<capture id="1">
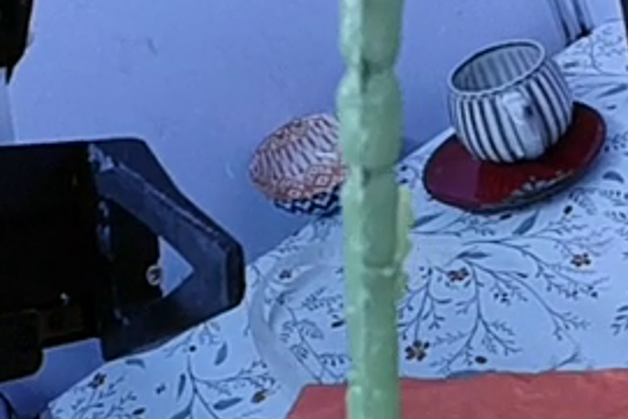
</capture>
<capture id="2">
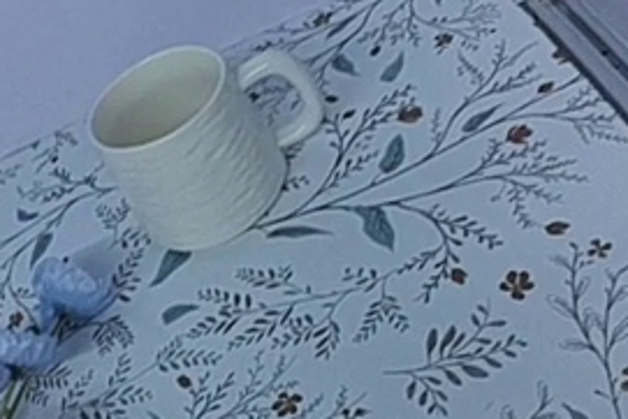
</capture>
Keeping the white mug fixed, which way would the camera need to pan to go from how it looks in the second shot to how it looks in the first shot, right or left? left
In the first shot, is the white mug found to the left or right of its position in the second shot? right
